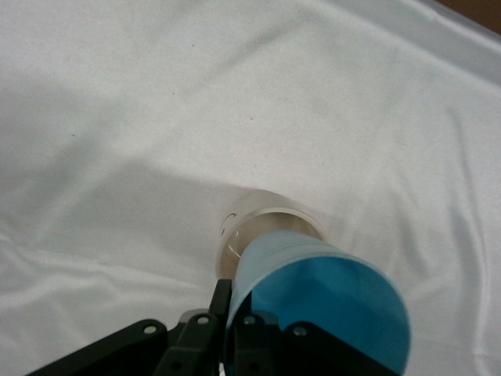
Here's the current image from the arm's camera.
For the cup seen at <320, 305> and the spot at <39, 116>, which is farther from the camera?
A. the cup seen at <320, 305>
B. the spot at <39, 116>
B
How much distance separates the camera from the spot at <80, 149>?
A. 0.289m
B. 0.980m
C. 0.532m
A
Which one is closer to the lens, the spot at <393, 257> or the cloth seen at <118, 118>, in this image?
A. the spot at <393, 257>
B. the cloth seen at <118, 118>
B
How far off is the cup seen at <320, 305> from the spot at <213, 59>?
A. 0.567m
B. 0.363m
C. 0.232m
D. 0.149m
C
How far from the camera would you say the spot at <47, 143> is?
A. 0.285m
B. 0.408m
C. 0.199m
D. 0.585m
A
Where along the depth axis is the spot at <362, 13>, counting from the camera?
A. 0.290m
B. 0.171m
A
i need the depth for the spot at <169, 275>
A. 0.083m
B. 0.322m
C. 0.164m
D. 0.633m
B
